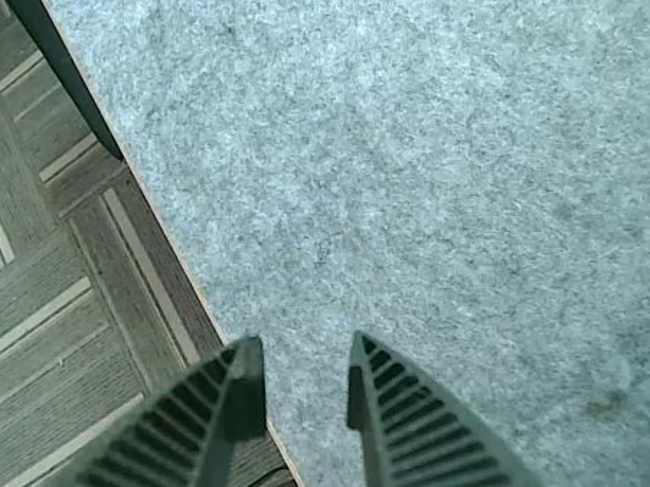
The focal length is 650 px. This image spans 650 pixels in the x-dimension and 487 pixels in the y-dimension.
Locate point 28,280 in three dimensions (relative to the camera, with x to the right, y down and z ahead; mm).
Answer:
(-534, 66, 1153)

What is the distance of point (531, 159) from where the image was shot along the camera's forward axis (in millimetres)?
268

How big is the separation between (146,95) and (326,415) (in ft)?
0.601

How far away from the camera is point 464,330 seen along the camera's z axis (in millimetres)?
263

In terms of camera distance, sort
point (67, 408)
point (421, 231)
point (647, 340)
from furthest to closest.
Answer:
point (67, 408), point (421, 231), point (647, 340)

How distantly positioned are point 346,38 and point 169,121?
0.316ft

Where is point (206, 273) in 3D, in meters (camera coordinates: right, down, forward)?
(-0.055, 0.014, 0.302)

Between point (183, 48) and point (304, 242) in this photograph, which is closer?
point (304, 242)

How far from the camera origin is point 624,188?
10.05 inches

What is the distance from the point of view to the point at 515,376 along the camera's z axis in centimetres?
25.4

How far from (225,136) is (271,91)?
31 millimetres

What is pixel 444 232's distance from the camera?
27.3 cm

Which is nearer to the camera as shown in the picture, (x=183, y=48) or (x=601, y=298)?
(x=601, y=298)

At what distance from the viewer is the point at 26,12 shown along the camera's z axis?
2.540 ft

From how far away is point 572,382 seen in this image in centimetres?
24.8

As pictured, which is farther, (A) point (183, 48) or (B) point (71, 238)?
(B) point (71, 238)

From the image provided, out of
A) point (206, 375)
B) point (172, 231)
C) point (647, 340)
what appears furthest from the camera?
point (172, 231)

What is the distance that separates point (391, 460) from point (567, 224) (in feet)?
0.608

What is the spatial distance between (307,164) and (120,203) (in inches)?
35.65

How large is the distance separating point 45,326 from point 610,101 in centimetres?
107.1

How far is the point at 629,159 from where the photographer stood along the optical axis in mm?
257

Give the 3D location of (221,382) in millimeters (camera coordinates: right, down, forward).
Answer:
(-19, 26, 120)

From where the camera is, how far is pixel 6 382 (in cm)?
112.2
